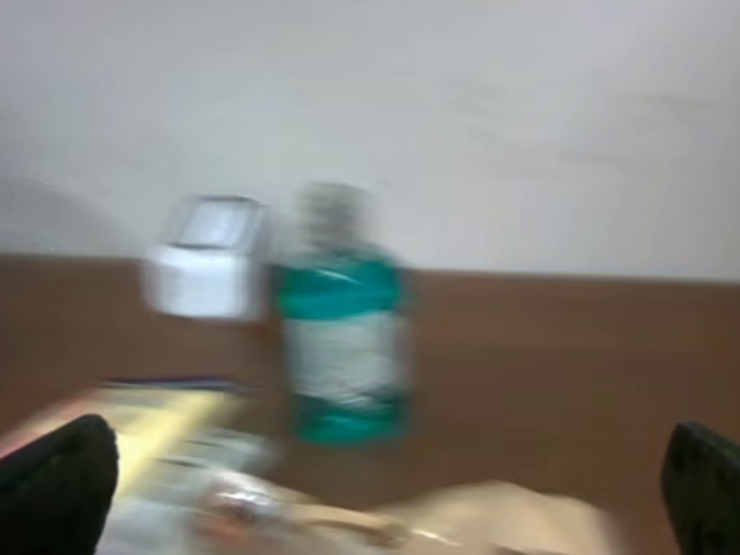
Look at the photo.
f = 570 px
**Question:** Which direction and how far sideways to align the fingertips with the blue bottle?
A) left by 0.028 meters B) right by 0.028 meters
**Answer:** A) left by 0.028 meters

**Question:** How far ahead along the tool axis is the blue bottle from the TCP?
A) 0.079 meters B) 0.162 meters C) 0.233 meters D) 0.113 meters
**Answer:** C) 0.233 meters

